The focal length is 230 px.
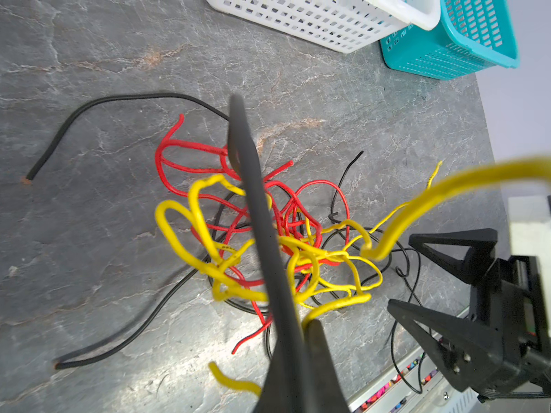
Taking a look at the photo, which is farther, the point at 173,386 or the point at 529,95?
the point at 529,95

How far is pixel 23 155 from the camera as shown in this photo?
16.9 cm

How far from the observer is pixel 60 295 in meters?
0.168

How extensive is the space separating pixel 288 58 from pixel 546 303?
1.055 ft

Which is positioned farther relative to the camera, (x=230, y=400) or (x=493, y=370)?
(x=230, y=400)

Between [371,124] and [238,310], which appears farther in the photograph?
[371,124]

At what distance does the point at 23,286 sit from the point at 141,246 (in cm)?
6.4

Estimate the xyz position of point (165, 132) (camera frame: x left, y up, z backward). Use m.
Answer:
(0.093, 0.059, -0.207)

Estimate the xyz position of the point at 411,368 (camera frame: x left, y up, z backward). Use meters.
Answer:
(-0.188, -0.208, -0.307)

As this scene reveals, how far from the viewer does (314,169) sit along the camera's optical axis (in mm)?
270

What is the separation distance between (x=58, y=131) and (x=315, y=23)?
0.797ft

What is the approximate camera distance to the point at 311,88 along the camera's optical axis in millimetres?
283

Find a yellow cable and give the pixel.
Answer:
[333, 305]

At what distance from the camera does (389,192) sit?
1.056 feet

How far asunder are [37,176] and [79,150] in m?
0.028

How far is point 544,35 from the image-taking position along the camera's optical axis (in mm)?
442

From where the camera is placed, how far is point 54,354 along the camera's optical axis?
164 mm

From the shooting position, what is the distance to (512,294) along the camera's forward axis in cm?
17.0
